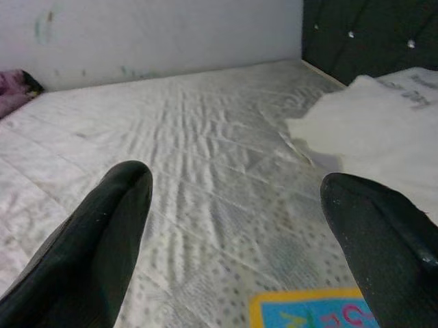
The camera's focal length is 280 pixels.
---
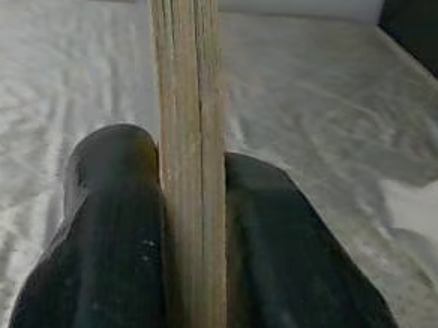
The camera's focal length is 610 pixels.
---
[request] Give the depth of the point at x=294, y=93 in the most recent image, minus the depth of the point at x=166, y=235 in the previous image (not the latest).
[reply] 606 mm
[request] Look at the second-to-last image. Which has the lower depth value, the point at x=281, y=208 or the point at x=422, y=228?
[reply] the point at x=422, y=228
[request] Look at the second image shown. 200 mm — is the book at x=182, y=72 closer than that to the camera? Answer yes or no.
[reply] yes
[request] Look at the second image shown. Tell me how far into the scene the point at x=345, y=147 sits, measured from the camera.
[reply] roughly 948 mm
